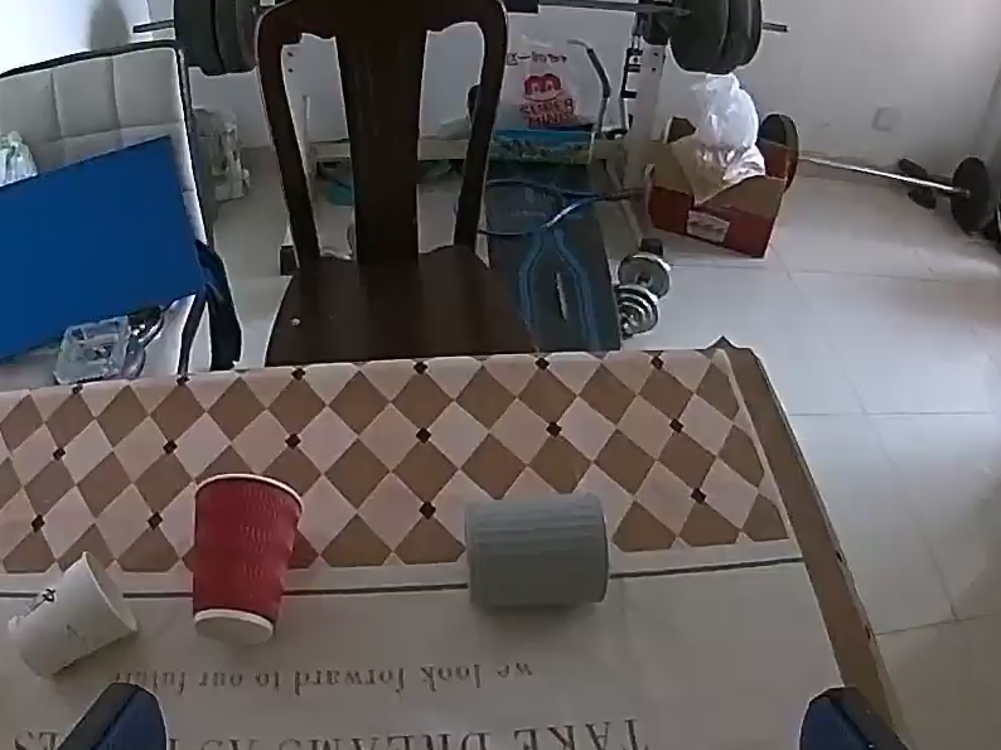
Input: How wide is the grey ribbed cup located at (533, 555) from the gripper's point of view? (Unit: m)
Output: 0.105 metres
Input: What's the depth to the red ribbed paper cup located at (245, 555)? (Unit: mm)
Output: 560 millimetres
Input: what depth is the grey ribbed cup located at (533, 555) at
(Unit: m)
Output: 0.561 metres
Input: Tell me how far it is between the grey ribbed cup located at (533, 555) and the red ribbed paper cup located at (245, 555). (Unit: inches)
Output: 8.4 inches
